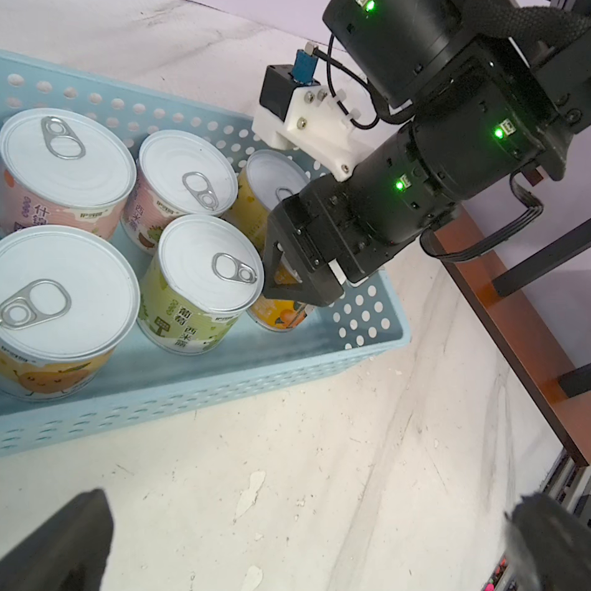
### check: width of the green-labelled tin < 0.03 metres?
no

### Work out how far the green-labelled tin is from the camera's viewpoint. Report lengths in metres.
0.27 metres

### How long is the green-labelled tin, as best you can tell? Report lengths in metres.
0.10 metres

